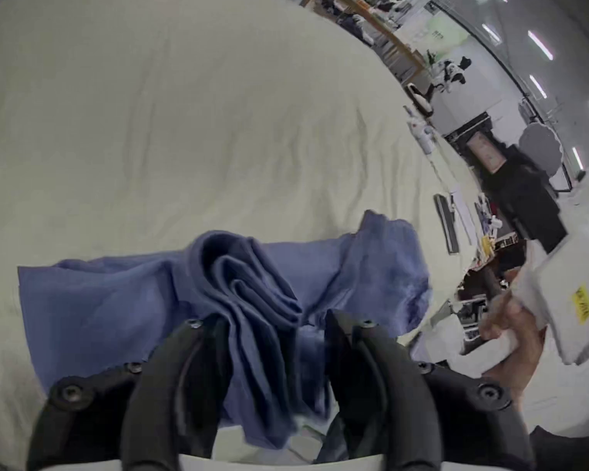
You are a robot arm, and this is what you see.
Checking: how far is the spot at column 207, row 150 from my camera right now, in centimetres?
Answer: 19.2 centimetres.
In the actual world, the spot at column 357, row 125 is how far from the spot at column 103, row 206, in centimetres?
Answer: 41.8 centimetres.
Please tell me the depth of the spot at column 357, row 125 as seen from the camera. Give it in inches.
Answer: 14.9 inches.
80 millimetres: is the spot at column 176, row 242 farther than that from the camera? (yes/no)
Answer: Yes.
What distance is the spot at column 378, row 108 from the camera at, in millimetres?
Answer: 484 millimetres.
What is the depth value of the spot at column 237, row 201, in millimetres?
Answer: 199 millimetres.
